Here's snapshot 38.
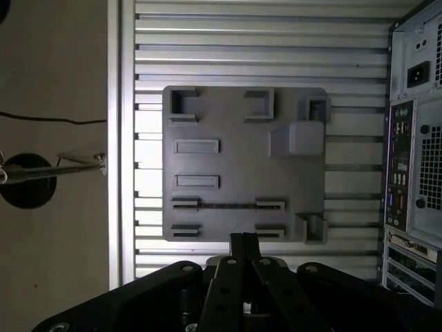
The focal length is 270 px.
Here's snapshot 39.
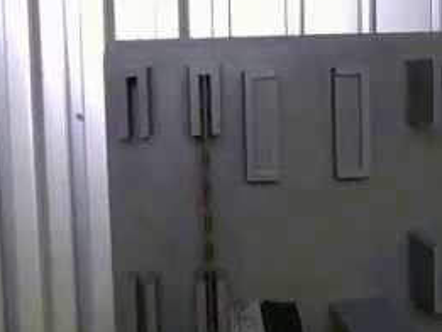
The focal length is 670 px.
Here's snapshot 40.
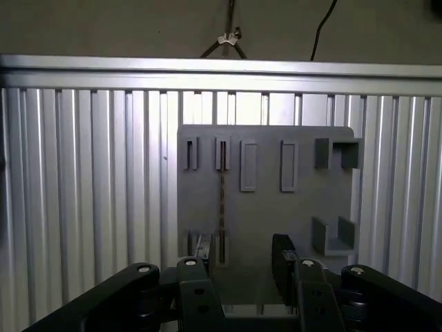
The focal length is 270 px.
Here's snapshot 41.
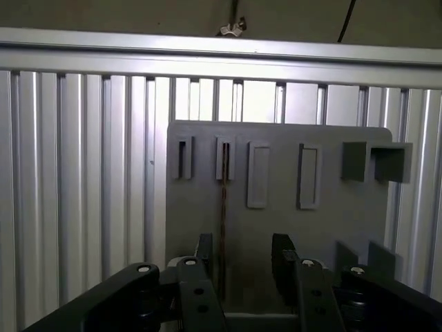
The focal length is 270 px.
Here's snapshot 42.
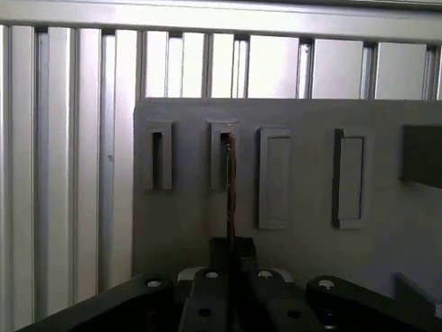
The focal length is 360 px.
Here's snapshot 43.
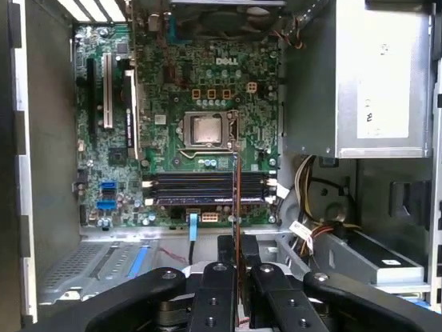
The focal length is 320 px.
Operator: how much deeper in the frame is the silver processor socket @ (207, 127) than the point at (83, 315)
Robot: 0.297 m
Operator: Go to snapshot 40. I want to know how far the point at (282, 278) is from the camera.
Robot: 0.121 m
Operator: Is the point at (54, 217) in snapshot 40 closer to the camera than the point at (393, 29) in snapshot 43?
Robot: no
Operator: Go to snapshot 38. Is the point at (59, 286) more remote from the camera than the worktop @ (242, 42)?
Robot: yes
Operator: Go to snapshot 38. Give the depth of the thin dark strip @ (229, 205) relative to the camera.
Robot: 0.363 m
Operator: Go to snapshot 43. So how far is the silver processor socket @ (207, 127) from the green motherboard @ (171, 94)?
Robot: 0.059 m
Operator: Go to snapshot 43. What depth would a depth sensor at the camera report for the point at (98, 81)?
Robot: 0.368 m
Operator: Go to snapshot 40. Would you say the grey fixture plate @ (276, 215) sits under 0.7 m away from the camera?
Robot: yes
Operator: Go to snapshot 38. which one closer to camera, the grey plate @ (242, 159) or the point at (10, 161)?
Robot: the grey plate @ (242, 159)
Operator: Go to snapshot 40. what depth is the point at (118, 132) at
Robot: 0.316 m
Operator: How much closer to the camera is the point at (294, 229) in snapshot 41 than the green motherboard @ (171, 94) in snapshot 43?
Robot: 0.129 m
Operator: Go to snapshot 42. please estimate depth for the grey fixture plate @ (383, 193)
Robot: 0.221 m
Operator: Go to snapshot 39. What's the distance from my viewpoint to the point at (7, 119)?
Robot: 0.356 m
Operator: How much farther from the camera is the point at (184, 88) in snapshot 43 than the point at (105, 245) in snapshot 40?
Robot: 0.053 m
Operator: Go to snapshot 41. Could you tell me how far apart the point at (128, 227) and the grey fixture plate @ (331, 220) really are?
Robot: 0.190 m
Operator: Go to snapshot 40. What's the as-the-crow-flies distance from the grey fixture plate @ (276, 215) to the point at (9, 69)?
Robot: 0.349 m
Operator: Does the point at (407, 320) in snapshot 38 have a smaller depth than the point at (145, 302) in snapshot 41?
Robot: yes
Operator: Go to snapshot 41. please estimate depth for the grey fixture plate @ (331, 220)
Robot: 0.253 m
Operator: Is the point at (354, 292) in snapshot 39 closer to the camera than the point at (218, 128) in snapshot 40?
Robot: no
